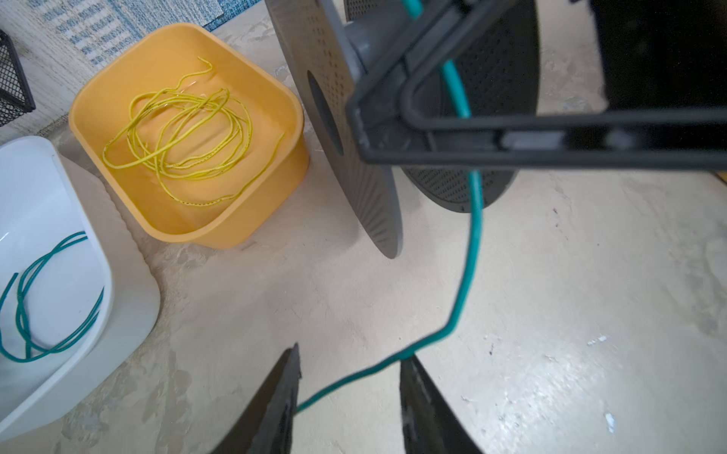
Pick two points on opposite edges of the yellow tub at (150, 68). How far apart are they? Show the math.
Physical span ~ 16.4 cm
Edge pixels: (119, 197), (271, 77)
Span in the image = sqrt((271 - 119)**2 + (197 - 77)**2) = 194 px
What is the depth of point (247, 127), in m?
0.31
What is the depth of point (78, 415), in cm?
22.3
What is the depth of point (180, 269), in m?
0.26
